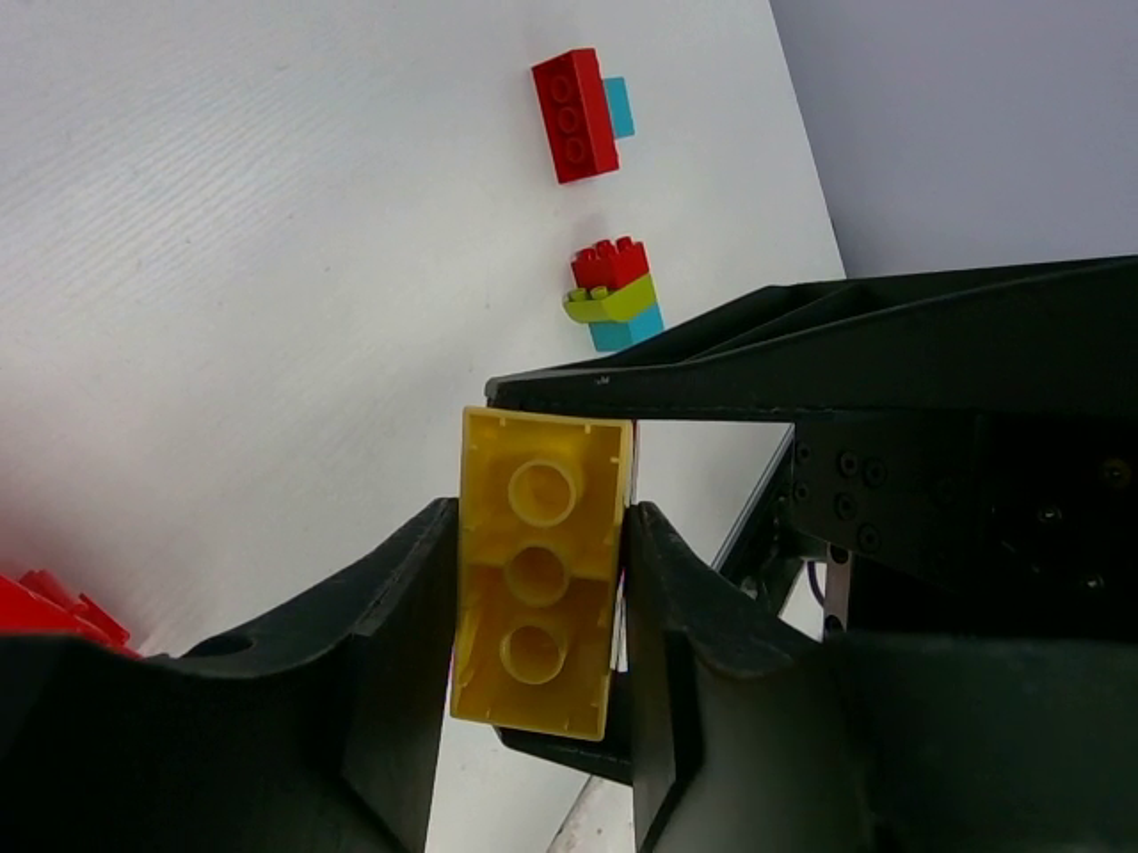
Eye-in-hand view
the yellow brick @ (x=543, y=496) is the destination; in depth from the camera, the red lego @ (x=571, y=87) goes closer
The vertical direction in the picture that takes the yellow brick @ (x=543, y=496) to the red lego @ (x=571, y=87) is up.
